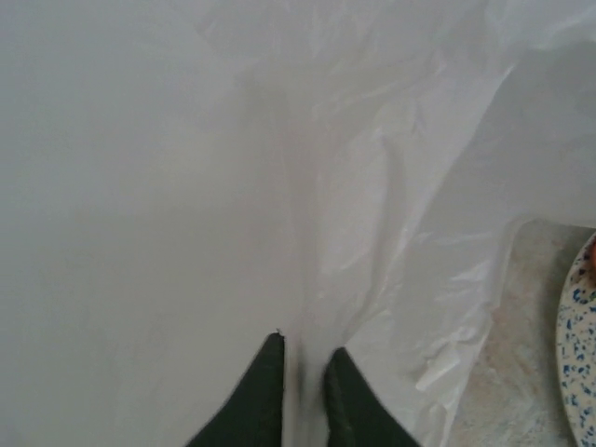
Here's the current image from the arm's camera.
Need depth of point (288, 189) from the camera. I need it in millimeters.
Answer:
approx. 247 millimeters
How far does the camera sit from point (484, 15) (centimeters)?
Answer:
approx. 31.5 centimeters
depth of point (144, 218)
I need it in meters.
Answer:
approx. 0.227 meters
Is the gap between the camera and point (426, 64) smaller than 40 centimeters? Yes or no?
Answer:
yes
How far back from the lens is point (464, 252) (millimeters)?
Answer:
approx. 246 millimeters
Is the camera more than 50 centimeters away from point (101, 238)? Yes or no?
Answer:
no
